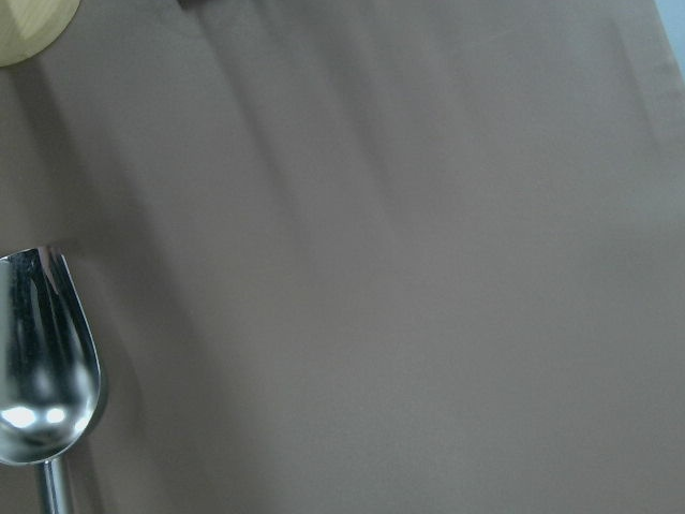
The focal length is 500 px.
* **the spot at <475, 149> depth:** 369 millimeters
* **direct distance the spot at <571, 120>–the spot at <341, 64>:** 177 millimeters
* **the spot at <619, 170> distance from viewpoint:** 368 millimeters
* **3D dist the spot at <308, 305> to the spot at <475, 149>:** 171 millimeters
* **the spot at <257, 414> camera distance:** 373 millimeters
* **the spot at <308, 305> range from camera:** 372 millimeters
